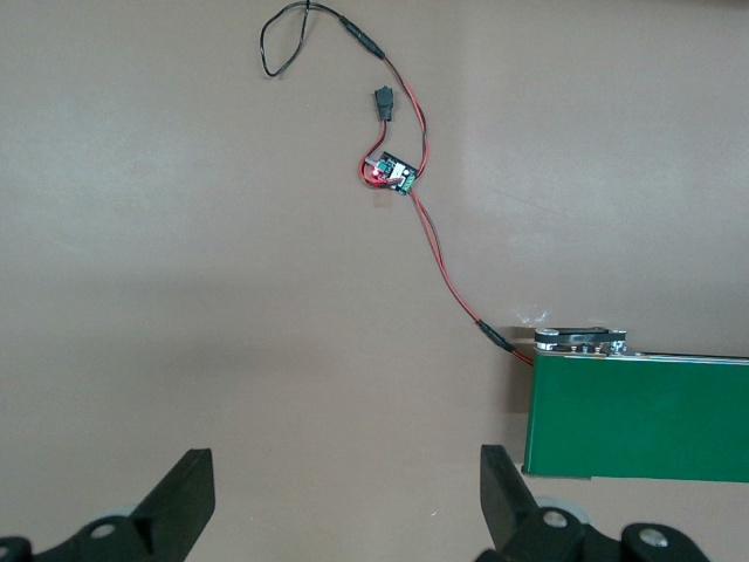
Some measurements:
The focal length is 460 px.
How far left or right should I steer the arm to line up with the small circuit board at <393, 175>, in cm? 2.9 centimetres to the right
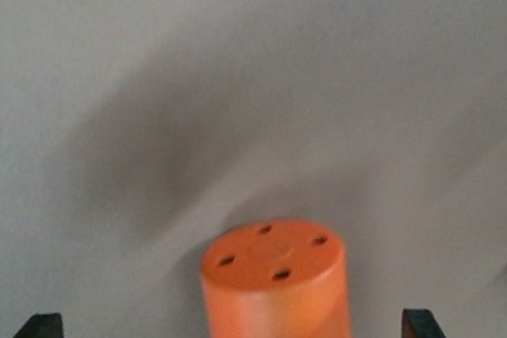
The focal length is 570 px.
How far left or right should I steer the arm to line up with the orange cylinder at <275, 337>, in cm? 1.1 centimetres to the right
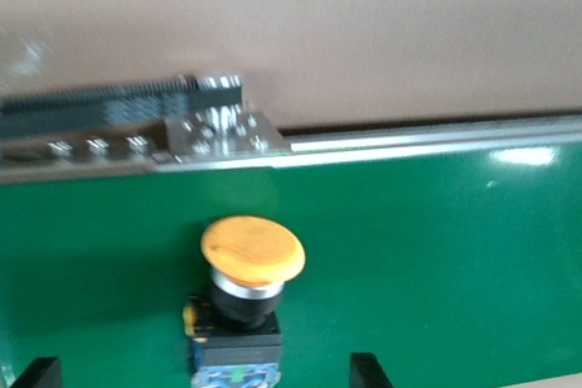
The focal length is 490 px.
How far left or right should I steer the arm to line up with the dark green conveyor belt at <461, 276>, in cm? 11.9 centimetres to the right
